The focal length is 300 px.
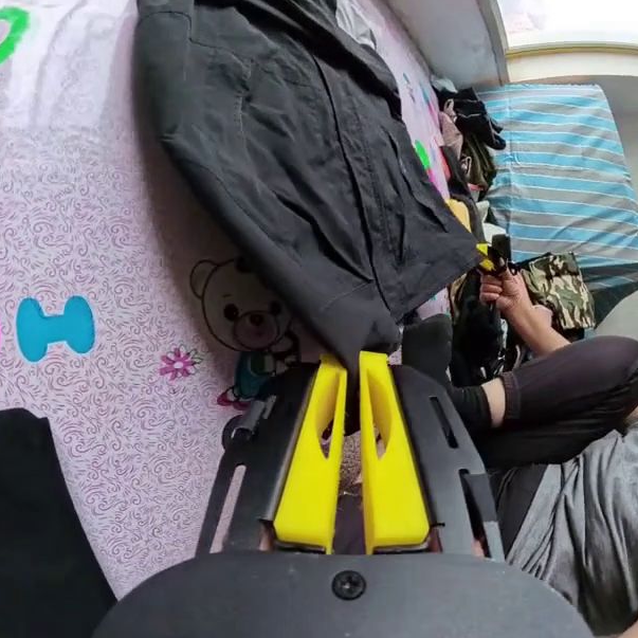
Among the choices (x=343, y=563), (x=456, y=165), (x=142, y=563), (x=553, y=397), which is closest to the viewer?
(x=343, y=563)

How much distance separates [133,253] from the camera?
0.171 m

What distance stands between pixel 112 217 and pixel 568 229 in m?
1.761

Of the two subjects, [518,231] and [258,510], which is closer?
[258,510]

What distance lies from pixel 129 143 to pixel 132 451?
205 millimetres

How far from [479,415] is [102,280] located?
510 mm

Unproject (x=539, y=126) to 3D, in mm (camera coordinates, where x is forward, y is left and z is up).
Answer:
(1185, -1179, 1124)

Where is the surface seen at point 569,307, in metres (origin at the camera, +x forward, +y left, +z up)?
(1.073, -1.148, 0.092)

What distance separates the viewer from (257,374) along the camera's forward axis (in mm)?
243

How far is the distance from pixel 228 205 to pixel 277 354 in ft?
0.455

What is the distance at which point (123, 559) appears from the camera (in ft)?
0.409

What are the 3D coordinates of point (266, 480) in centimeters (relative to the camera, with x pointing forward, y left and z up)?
(6.8, 1.4, -4.1)

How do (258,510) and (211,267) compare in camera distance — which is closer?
(258,510)

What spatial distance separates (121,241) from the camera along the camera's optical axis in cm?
16.4

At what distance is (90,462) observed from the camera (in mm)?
130

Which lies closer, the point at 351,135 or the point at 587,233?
the point at 351,135

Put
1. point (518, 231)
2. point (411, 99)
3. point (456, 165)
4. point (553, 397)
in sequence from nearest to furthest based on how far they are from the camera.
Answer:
point (553, 397) < point (411, 99) < point (456, 165) < point (518, 231)

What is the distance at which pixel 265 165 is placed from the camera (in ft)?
0.859

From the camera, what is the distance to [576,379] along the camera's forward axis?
36.5 centimetres

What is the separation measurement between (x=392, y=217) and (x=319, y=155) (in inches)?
6.96

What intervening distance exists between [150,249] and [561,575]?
58.1 cm

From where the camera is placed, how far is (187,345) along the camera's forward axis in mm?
197

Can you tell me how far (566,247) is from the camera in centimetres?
117.0
